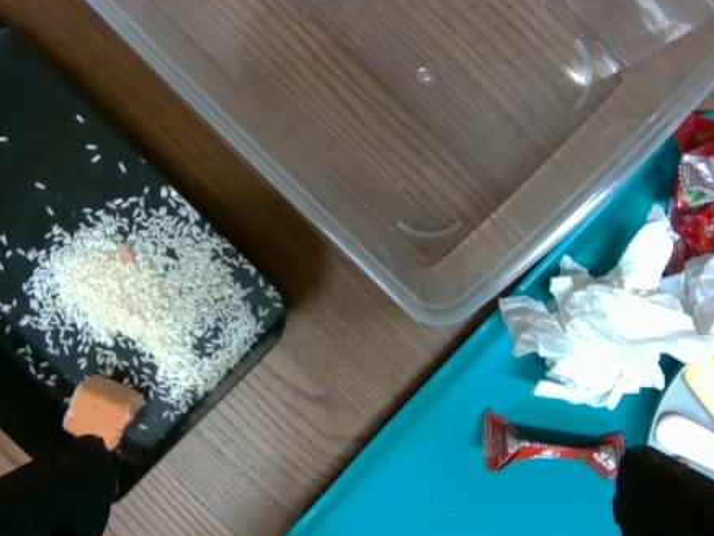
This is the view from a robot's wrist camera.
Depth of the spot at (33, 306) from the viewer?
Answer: 35.0cm
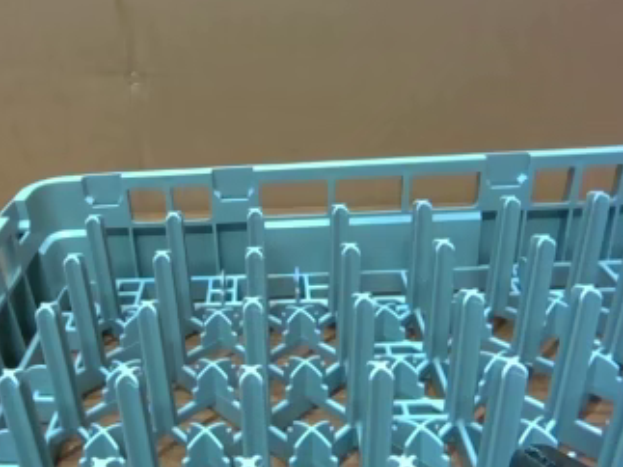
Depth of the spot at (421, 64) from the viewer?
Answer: 58.2cm
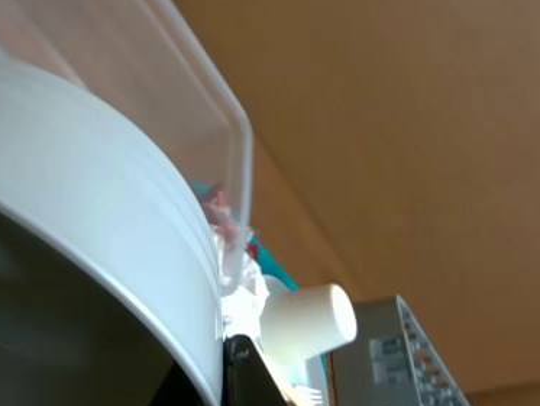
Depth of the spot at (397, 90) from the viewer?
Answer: 66.6cm
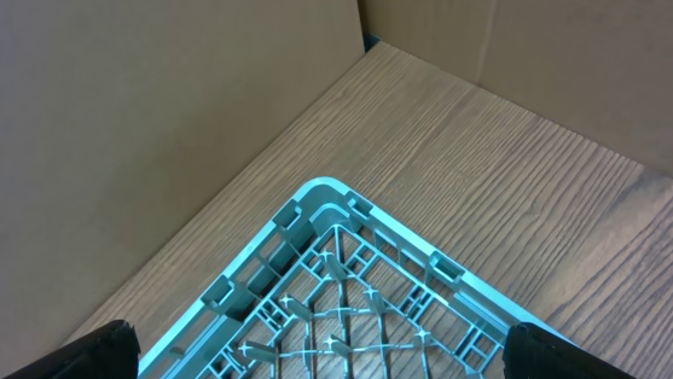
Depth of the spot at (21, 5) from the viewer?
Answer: 26.4cm
